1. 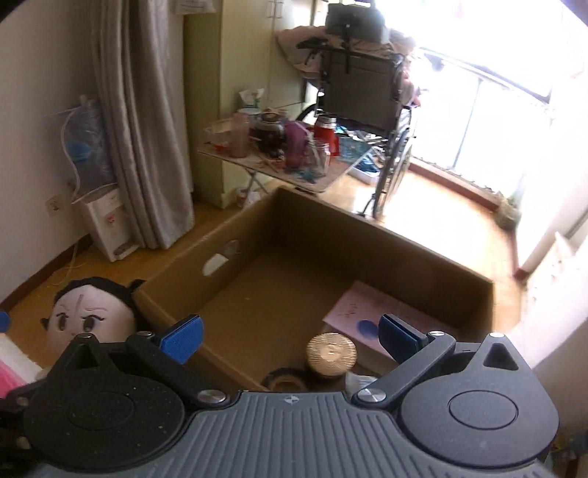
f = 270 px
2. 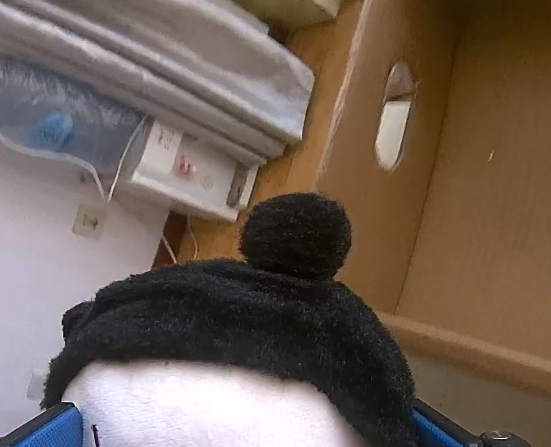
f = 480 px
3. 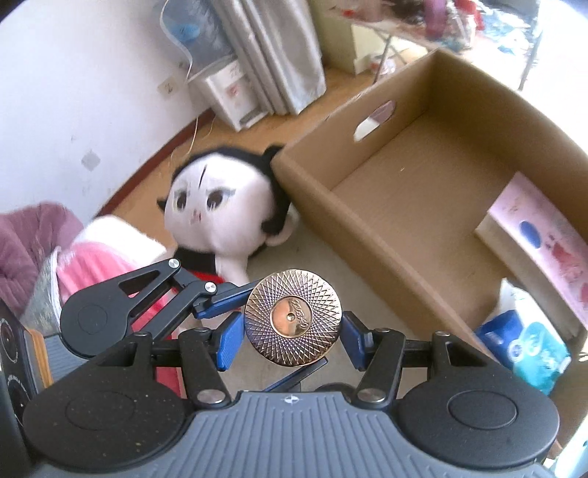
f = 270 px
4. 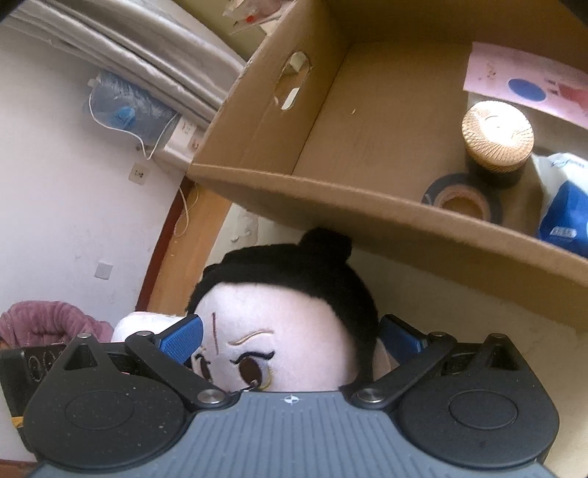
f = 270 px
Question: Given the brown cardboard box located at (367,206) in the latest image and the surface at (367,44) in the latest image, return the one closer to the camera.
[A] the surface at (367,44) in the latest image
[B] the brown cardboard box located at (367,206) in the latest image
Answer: [B] the brown cardboard box located at (367,206) in the latest image

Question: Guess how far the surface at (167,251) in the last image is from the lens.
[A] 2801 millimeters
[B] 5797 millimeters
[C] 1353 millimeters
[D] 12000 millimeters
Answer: [C] 1353 millimeters

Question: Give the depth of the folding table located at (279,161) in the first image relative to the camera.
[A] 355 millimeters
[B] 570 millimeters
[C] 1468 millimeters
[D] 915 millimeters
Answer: [D] 915 millimeters

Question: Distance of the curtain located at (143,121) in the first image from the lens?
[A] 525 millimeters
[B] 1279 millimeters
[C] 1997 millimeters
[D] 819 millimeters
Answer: [D] 819 millimeters

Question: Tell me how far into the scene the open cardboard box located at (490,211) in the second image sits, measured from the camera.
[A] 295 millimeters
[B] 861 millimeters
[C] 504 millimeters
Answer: [A] 295 millimeters

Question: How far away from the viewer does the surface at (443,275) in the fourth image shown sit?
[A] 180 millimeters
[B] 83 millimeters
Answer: [A] 180 millimeters

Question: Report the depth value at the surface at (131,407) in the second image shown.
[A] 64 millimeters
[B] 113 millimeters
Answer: [B] 113 millimeters

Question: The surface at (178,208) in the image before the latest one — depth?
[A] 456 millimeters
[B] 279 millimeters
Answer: [B] 279 millimeters

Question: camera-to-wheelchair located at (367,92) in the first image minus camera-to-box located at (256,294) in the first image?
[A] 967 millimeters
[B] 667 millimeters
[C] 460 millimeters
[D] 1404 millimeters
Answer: [B] 667 millimeters

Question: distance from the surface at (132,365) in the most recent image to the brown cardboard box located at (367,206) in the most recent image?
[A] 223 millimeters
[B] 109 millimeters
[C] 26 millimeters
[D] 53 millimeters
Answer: [B] 109 millimeters

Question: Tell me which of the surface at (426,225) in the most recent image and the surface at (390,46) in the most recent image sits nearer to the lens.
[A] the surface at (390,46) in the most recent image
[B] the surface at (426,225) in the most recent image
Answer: [B] the surface at (426,225) in the most recent image

